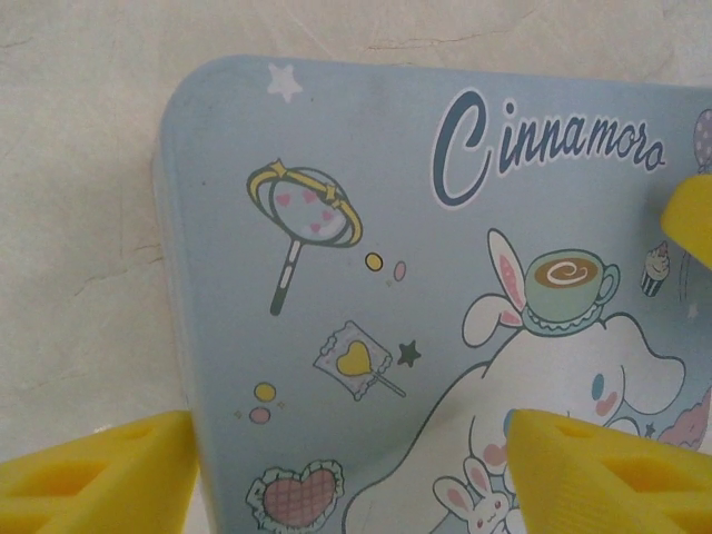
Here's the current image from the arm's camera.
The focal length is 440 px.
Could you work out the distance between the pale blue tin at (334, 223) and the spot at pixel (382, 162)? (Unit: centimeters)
1.5 centimeters
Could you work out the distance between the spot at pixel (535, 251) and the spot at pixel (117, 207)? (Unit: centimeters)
11.6 centimeters
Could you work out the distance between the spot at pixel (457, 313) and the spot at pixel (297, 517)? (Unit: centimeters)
5.2 centimeters
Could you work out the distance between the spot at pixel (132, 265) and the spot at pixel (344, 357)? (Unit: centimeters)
8.3 centimeters
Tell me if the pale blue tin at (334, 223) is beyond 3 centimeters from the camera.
yes
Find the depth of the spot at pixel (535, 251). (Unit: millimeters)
103 millimeters
